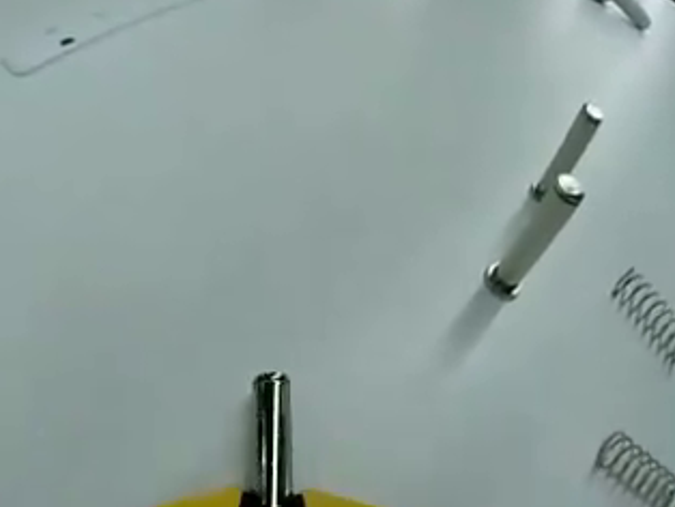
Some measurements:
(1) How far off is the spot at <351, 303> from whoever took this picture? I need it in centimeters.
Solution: roughly 17.0 cm
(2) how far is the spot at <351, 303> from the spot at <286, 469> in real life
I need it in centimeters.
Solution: roughly 6.8 cm
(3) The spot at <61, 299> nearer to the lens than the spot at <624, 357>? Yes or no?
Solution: yes
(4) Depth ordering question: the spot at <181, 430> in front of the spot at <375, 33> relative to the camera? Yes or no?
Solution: yes
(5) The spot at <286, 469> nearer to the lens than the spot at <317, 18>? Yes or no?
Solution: yes
